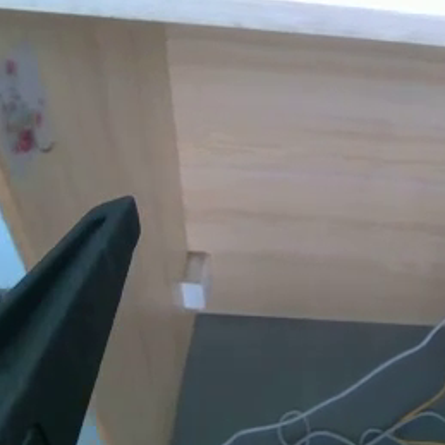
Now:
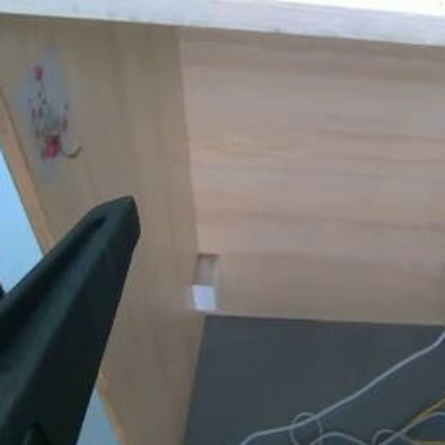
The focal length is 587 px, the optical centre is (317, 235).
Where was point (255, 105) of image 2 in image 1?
[242, 103]
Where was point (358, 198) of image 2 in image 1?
[346, 197]
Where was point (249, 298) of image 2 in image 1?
[239, 296]
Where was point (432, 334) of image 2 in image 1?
[420, 333]
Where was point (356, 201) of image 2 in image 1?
[345, 200]
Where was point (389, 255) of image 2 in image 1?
[378, 254]
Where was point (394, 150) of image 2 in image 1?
[382, 149]
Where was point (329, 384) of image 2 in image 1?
[317, 383]
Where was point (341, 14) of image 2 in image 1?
[302, 10]
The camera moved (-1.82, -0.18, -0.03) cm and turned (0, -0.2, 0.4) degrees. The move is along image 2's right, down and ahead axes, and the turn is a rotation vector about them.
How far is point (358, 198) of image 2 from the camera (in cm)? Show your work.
In image 1: (346, 197)
Lens distortion: small
With the camera's turn undone = (346, 197) rotated by (0, 0.2, -0.4) degrees = (348, 197)
Shift in x = 348 - 358 = -10 px
Pixels from centre = 348 - 317 = 31 px
Depth = (focal length · move right - pixels from centre · move ahead) / shift = (587 · (-1.82) - 31 · (-0.03)) / (-10) = (-1068.34 - (-0.93)) / (-10) = -1067.41 / (-10) = 106.7 cm
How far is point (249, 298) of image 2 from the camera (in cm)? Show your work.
In image 1: (239, 296)
Lens distortion: small
With the camera's turn undone = (239, 296) rotated by (0, 0.2, -0.4) degrees = (242, 297)
Shift in x = 242 - 249 = -7 px, too small to triangulate
Depth by eye ≈ 129.4 cm
